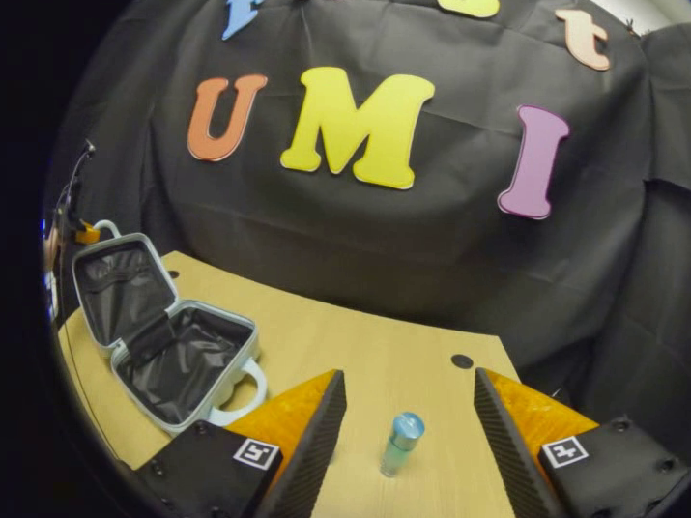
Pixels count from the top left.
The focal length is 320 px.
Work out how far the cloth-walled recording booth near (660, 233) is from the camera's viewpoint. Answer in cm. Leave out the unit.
50.0
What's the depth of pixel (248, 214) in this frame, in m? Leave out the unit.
0.842
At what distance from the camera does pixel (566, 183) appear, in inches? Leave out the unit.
23.8
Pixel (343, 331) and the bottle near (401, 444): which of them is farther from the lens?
pixel (343, 331)
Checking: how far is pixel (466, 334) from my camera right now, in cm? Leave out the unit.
71.1
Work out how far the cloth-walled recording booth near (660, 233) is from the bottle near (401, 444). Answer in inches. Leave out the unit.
35.0
